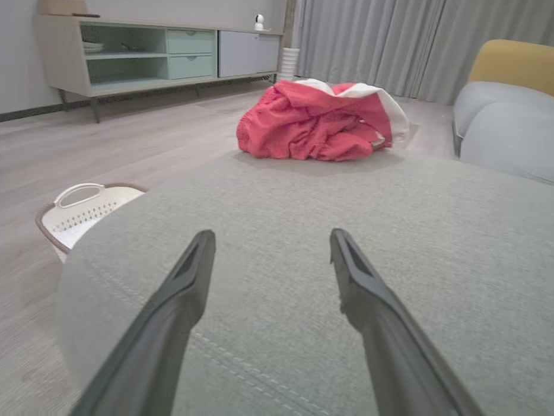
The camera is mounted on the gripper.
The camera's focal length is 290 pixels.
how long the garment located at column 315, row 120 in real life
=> 21.5 cm or so.
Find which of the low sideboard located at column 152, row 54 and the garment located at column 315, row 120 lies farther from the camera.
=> The low sideboard is farther.
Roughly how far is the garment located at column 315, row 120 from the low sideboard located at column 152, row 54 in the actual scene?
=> Roughly 180.0 cm in a straight line.
